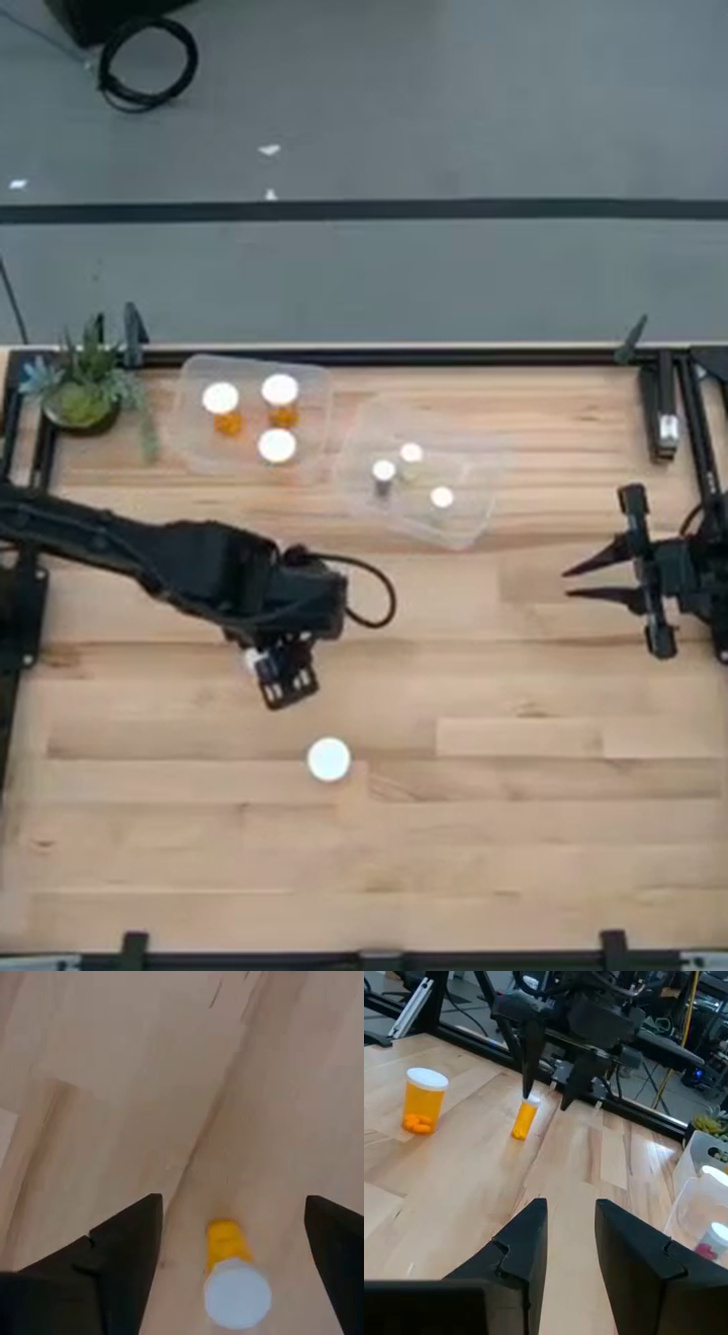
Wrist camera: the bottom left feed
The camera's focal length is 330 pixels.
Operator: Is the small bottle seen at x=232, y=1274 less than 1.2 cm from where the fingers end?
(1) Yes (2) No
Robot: (2) No
